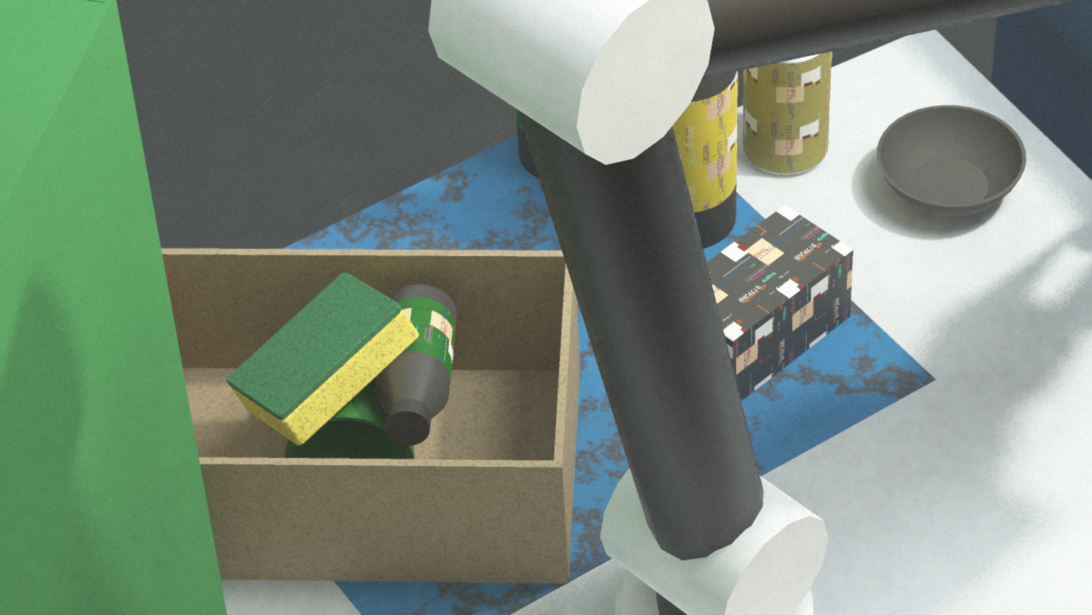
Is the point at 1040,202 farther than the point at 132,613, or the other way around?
the point at 1040,202

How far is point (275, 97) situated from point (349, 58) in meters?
0.099

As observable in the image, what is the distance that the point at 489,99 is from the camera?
3350mm

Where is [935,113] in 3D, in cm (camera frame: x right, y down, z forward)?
(29.9, -14.9, 237.8)

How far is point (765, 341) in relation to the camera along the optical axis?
219.8 centimetres

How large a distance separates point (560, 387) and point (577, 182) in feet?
1.468

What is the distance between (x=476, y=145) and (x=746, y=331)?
1164 mm

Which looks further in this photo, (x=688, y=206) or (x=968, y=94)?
(x=968, y=94)

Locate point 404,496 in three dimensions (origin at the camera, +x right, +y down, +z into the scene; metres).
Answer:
(-0.094, 0.125, 2.052)

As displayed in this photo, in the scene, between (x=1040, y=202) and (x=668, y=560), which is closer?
(x=668, y=560)

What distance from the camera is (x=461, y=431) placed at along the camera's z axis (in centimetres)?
220.6

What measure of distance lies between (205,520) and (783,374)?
0.474 meters

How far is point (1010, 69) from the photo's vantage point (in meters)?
2.566

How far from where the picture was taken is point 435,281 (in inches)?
85.91

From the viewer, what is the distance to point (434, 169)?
128.99 inches

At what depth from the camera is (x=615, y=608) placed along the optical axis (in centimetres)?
205.4

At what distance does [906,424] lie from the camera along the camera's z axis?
86.55 inches

